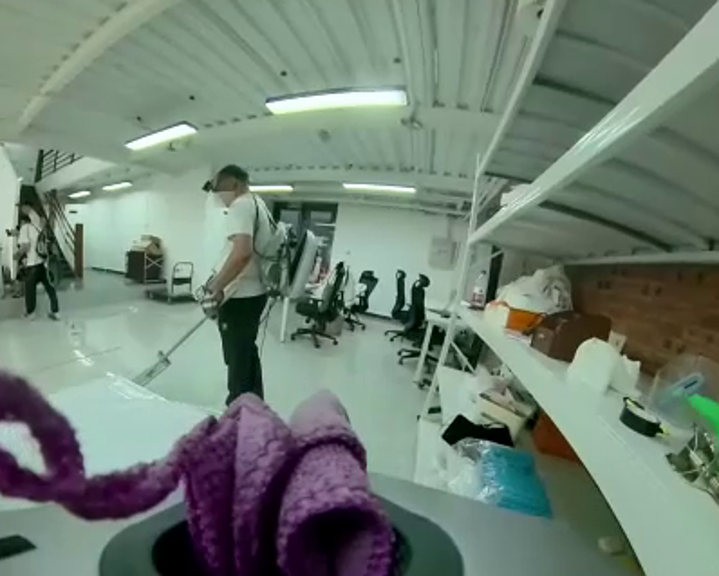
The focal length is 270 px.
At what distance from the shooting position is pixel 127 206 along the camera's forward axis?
4.377m

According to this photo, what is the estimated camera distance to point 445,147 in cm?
372.1

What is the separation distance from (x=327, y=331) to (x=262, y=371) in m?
1.737

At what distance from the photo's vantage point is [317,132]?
11.801ft

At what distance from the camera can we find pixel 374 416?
7.143ft

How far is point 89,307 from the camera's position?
3.190 meters

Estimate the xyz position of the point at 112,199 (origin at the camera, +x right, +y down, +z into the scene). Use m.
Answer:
(-5.163, -2.203, 4.331)

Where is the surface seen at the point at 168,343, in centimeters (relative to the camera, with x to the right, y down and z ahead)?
(-219.2, 61.3, 259.0)

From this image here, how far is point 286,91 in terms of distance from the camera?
2.573 meters

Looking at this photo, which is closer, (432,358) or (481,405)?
(481,405)

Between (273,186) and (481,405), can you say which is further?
(273,186)

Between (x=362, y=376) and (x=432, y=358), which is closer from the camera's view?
(x=362, y=376)

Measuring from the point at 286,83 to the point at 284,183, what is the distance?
292.4 cm

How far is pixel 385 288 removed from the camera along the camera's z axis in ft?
19.906

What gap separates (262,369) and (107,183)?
569.4cm

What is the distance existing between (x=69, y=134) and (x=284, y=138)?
3265 millimetres

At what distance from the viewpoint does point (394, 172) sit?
16.075 ft
